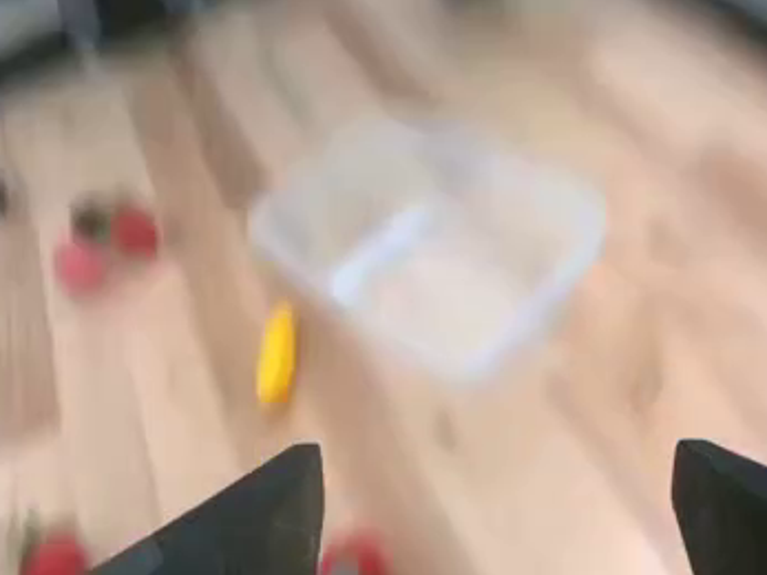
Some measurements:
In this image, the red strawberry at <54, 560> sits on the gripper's left.
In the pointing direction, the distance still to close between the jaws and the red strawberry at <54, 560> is 18.8 centimetres.
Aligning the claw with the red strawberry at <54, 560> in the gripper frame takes 19.2 centimetres to the left and 16.1 centimetres down.
